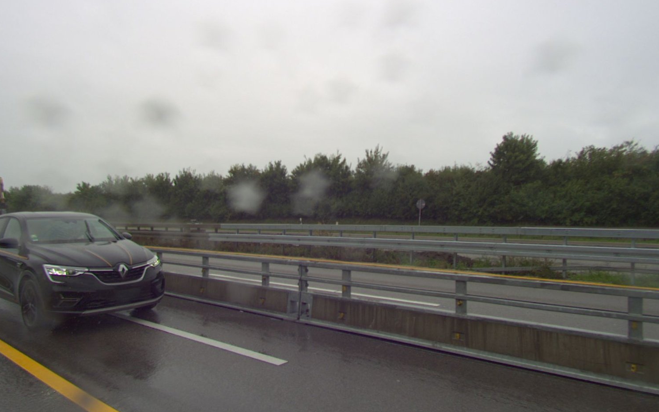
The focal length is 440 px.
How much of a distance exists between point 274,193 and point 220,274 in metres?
41.4

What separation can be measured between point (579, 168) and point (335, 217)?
21869 millimetres

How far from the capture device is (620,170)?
1296 inches

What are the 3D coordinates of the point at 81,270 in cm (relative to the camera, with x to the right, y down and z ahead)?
(-360, 91, 608)

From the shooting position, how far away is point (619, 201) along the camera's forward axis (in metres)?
31.8

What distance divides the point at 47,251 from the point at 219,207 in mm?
51924

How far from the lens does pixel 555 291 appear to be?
10.9 meters

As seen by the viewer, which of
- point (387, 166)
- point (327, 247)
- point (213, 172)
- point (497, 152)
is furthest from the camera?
point (213, 172)

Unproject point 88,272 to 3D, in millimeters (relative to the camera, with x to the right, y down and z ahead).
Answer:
(-3576, 952, 6226)

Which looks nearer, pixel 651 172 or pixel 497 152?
pixel 651 172

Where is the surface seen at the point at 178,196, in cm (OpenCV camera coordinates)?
(-2160, -126, 6134)

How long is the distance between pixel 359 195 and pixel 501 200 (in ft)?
44.1

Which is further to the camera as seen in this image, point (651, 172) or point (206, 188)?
point (206, 188)

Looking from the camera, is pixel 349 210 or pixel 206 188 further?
pixel 206 188

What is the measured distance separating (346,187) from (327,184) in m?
2.01

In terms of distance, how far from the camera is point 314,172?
4765 cm

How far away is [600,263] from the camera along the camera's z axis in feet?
35.1

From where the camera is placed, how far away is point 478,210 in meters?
37.2

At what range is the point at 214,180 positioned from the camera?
5888cm

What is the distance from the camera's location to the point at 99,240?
20.7ft

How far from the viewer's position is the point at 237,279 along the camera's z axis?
9943mm

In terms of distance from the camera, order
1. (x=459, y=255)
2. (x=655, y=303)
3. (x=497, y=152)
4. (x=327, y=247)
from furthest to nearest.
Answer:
1. (x=497, y=152)
2. (x=327, y=247)
3. (x=459, y=255)
4. (x=655, y=303)

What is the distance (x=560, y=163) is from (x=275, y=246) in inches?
1039
